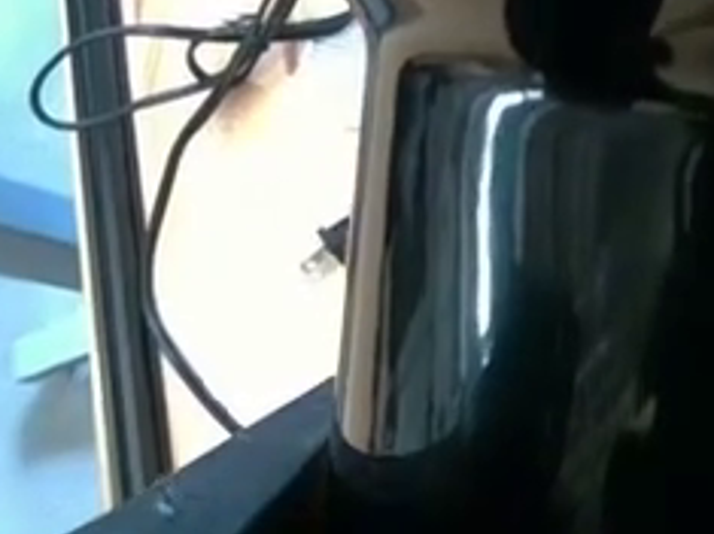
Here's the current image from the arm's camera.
Guess how far the point at x=177, y=116 is from the lens. Give it in cm.
52.4
Figure out whether the shade at x=463, y=244 or the point at x=135, y=1 is nearer the camera.
shade at x=463, y=244
Tell me how far it is between the shade at x=463, y=244 and the point at x=648, y=511. Give it in cm.
2.4
